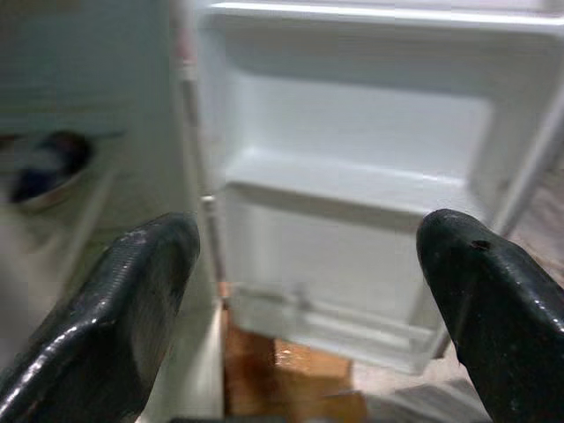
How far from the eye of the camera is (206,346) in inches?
30.32

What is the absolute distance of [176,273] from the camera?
0.288ft

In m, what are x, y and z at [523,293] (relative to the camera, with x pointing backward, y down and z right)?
(-0.062, 0.015, 0.042)

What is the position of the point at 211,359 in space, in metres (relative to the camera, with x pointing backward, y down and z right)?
(-0.750, 0.312, -0.150)

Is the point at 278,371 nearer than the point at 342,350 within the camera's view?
No

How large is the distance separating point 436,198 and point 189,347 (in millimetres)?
597

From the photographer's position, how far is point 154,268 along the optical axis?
0.073 metres

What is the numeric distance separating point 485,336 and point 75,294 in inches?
3.06

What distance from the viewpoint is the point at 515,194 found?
0.373m

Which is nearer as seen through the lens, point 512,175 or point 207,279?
point 512,175

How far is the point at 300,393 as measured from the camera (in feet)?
2.941

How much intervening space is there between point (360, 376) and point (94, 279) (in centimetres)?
98.3

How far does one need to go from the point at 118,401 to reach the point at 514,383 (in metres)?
0.071

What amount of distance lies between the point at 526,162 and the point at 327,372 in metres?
0.749

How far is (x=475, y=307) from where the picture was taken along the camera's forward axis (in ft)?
0.243

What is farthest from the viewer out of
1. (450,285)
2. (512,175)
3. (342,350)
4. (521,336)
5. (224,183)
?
(342,350)

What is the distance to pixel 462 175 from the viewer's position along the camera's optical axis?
43.2 centimetres

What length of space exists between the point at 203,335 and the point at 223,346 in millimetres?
54

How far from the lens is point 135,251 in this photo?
2.80 inches

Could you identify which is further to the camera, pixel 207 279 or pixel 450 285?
pixel 207 279

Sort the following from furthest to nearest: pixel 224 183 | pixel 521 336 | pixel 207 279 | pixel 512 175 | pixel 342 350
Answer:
pixel 207 279
pixel 342 350
pixel 224 183
pixel 512 175
pixel 521 336

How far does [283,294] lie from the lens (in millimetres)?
667

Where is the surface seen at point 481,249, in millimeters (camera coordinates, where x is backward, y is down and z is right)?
(-74, 8, 41)
